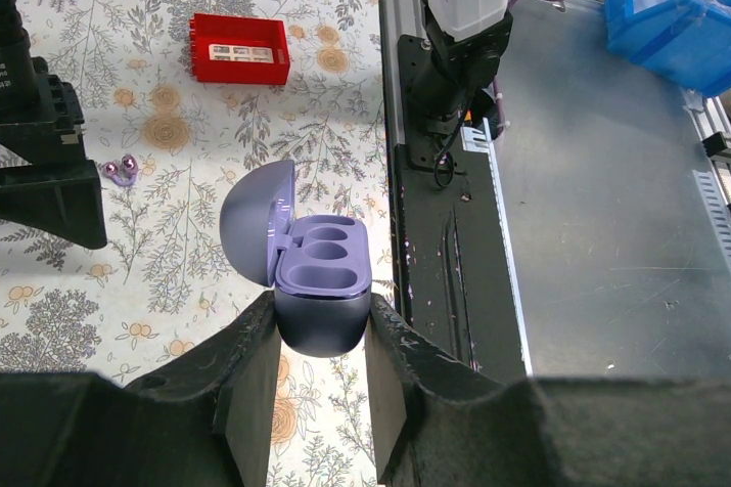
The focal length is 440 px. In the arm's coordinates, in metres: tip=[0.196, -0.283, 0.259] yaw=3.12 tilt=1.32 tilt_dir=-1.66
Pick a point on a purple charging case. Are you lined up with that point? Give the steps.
Purple charging case: pixel (303, 255)
Where the gripper would land if lowered straight down: (321, 302)
Error right in the picture ≈ -0.011 m
Error up in the picture ≈ 0.006 m
Picture right, in the arm's axes = (cos(yaw), sin(yaw)) = (cos(3.12), sin(3.12)) = (-1.000, 0.022)
Picture up, in the arm's axes = (-sin(yaw), cos(yaw)) = (-0.022, -1.000)
Move = error right × picture right + error up × picture up = -0.011 × (-1.000, 0.022) + 0.006 × (-0.022, -1.000) = (0.011, -0.006) m
New position = tip + move = (0.196, -0.283) + (0.011, -0.006) = (0.207, -0.289) m
Length of the move = √(0.011² + (-0.006)²) = 0.013 m
Lined up (within 0.02 m)? 0.013 < 0.02, so yes
